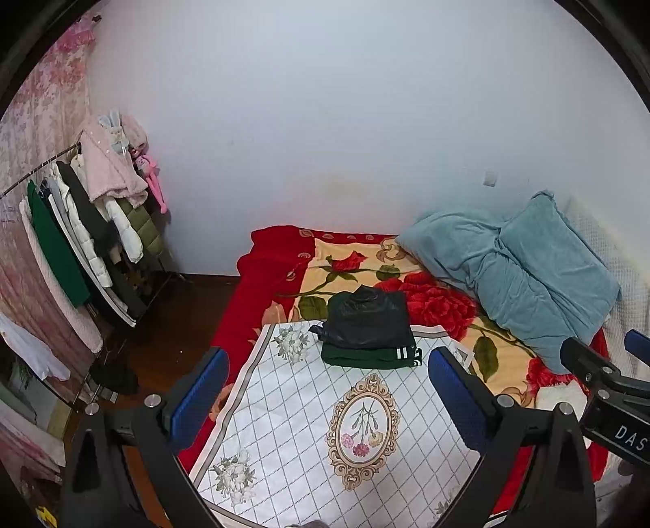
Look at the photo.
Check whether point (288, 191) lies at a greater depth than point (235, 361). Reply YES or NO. YES
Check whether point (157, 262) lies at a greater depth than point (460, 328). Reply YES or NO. YES
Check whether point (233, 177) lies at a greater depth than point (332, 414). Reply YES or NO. YES
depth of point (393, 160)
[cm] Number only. 118.7
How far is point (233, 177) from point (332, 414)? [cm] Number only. 135.1
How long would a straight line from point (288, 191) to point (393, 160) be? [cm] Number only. 61.9
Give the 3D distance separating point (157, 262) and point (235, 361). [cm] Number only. 157.8
